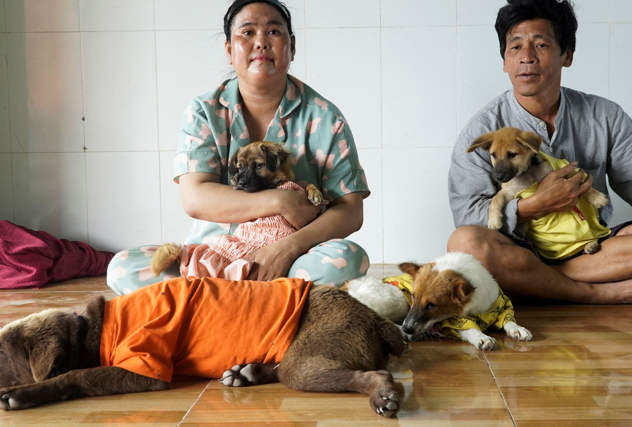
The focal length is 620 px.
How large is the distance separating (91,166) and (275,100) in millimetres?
2336

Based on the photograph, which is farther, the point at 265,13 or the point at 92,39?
the point at 92,39

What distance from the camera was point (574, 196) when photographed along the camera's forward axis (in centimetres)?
285

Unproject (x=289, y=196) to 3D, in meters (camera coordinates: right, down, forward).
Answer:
(-0.11, -0.07, 2.60)

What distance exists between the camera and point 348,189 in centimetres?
286

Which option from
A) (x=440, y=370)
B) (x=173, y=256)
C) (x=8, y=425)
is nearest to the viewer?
(x=8, y=425)

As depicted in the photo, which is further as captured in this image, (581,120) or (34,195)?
(34,195)

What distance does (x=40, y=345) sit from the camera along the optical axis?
1.78 meters

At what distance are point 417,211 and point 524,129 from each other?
1470 millimetres

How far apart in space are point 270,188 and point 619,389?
1.55 meters

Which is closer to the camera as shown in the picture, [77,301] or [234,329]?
[234,329]

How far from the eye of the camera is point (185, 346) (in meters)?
1.87

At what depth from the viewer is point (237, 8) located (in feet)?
9.14

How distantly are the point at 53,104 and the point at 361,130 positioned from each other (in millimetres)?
2277

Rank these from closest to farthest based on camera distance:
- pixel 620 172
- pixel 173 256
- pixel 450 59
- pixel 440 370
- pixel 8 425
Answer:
pixel 8 425 < pixel 440 370 < pixel 173 256 < pixel 620 172 < pixel 450 59

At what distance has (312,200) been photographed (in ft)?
8.95

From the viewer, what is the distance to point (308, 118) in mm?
2900

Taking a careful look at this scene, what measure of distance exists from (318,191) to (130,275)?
87cm

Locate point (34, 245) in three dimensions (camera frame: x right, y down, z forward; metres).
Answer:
(-1.84, 0.21, 4.16)

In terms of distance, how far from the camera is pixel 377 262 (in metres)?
4.59

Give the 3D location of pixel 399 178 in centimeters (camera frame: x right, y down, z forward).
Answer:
(61, -26, 451)

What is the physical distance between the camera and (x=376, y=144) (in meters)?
4.49

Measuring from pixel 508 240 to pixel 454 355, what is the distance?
93cm
